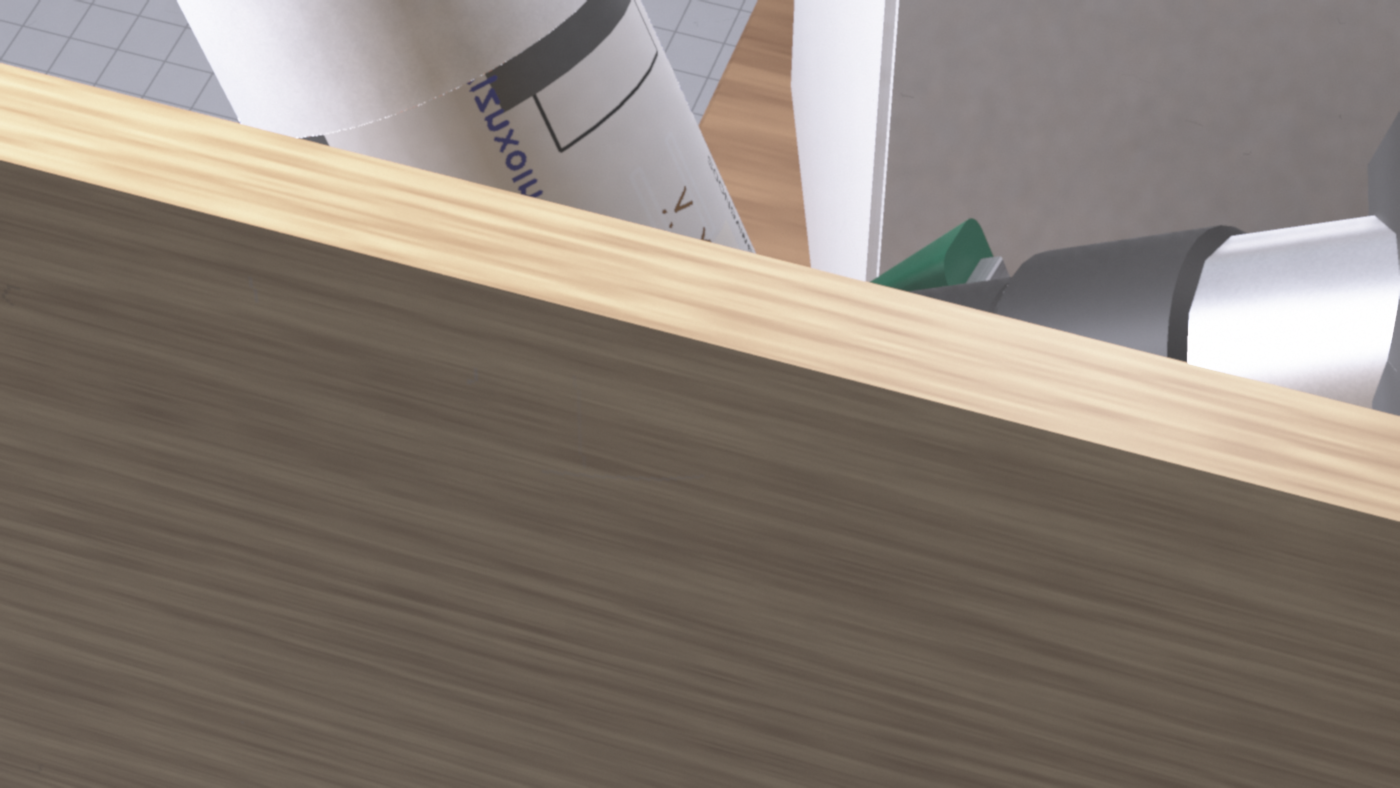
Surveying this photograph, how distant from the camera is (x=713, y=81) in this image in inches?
95.09

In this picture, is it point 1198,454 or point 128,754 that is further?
point 128,754

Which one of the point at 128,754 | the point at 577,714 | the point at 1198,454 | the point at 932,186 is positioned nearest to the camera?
the point at 1198,454

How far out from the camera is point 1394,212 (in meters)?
0.681

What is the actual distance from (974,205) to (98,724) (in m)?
0.382

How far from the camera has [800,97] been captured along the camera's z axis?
122.5cm

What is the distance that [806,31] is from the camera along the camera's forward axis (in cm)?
118.9

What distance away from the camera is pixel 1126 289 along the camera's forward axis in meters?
0.699

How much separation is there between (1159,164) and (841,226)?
13.5 centimetres

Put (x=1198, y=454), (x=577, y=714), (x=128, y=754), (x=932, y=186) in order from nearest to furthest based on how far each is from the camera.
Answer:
1. (x=1198, y=454)
2. (x=577, y=714)
3. (x=128, y=754)
4. (x=932, y=186)

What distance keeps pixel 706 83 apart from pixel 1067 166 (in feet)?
4.738

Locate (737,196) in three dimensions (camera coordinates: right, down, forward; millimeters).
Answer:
(13, -69, 1229)

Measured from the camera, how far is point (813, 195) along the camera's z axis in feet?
3.892

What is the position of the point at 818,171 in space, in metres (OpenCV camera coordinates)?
(0.039, -0.073, 1.163)

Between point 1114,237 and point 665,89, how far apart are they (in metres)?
0.290

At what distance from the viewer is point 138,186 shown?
22.01 inches

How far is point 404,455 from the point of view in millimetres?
586

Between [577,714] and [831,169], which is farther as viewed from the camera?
[831,169]

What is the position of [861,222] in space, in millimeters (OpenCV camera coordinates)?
(47, -50, 1022)

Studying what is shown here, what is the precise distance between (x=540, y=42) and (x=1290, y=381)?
165mm

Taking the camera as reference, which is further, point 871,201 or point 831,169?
point 831,169

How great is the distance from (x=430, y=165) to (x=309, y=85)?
29 mm

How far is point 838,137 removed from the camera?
108.5 centimetres
